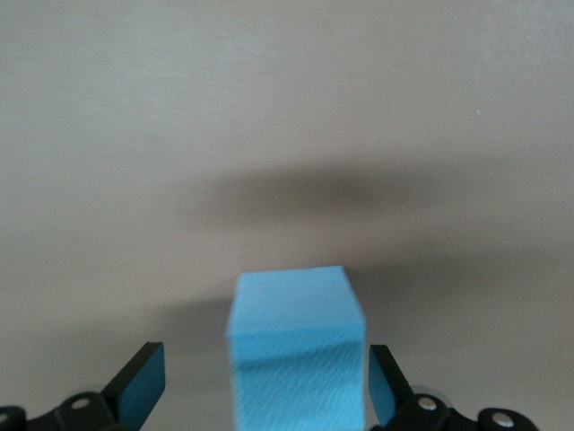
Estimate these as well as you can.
Tell me how far into the scene the blue block at (x=296, y=351) sits, measured from the camera.
=> 139 mm.
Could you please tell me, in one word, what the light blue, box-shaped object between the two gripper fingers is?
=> Block
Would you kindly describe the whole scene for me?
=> A light blue block stands on or against a plain greyish surface, between the two black fingers of a gripper at the bottom of the view. Soft dark shadows fall across the surface behind it, and the rest of the view is empty.
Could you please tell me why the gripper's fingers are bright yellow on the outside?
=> The gripper's fingers aren't yellow on the outside; they're black, with blue inner faces.
distance left right from fingers to the blue block at (x=296, y=351)?
=> Right by 13 mm.
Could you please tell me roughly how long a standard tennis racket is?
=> About 69 centimetres (27 inches)
